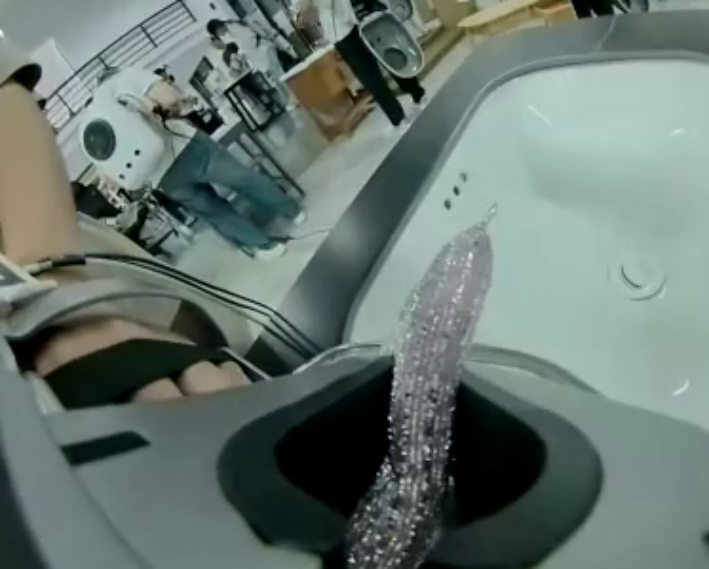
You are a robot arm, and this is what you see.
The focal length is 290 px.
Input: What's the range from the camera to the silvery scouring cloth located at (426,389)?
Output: 0.085 meters
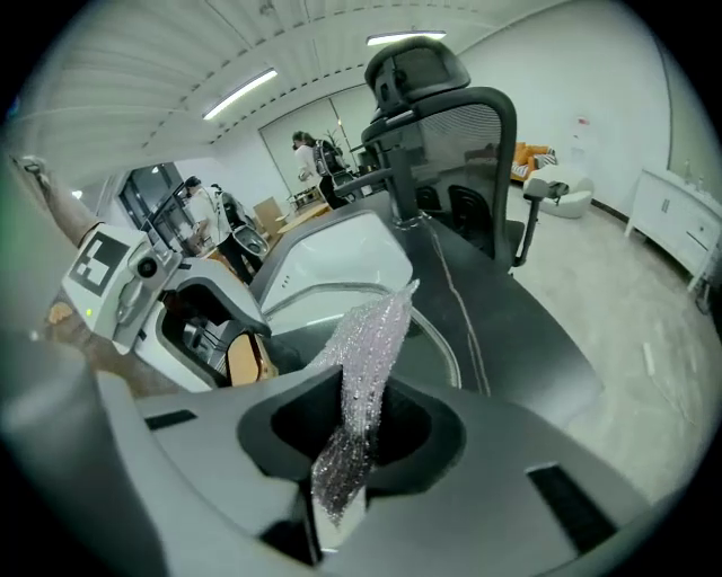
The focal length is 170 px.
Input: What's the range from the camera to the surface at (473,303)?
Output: 0.160 meters
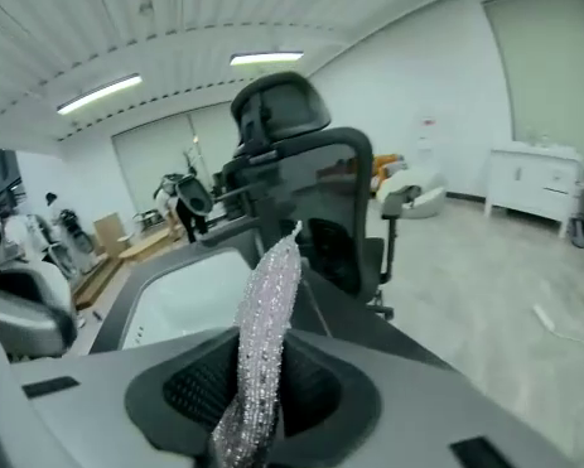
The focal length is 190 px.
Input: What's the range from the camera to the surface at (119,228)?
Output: 2.964 meters
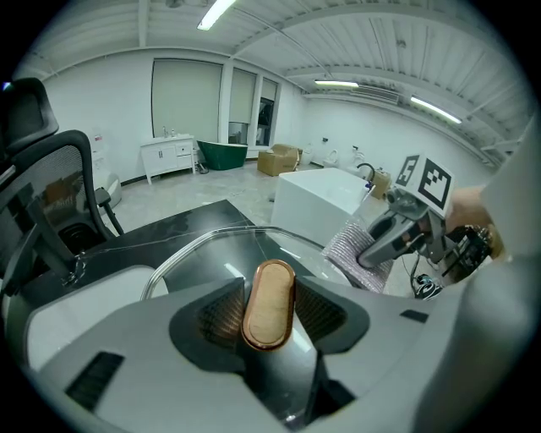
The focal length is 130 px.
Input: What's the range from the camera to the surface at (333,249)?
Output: 0.185 meters
